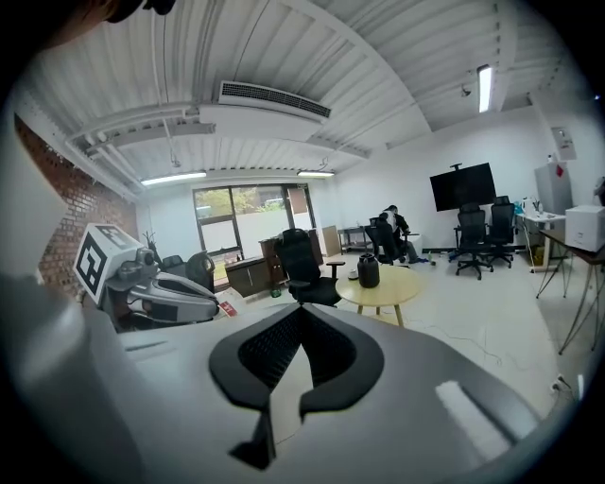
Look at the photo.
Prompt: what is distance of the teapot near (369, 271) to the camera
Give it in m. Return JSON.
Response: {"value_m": 0.79}

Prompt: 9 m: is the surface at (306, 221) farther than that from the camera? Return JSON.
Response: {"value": false}

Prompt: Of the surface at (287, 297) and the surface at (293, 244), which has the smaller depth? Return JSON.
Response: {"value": "surface at (293, 244)"}

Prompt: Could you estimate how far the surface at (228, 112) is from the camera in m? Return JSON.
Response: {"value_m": 1.16}

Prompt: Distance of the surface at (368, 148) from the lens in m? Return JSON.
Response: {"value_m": 3.32}

